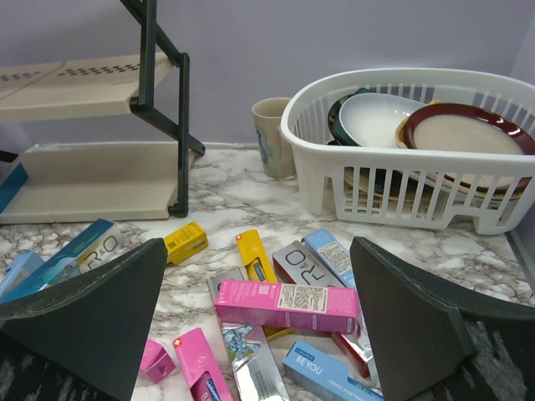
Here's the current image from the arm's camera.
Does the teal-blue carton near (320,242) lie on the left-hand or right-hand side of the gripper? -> Right
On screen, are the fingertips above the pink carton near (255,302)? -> Yes
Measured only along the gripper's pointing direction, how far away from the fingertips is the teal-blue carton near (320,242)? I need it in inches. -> 7.3 in
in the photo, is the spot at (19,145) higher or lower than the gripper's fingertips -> Higher
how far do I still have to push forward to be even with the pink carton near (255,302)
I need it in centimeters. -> 7.2 cm
